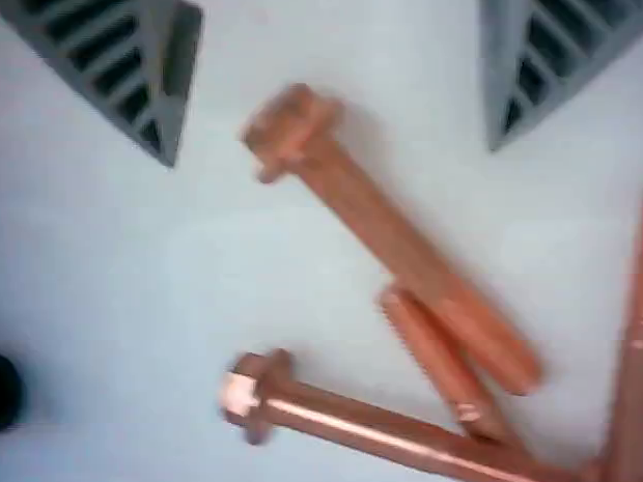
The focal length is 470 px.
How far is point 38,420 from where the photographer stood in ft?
0.55

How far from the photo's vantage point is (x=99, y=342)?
174 millimetres

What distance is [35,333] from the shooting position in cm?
17.5

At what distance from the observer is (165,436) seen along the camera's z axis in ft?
0.54

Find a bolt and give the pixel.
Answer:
(396, 241)

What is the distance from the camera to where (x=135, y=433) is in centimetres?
16.6
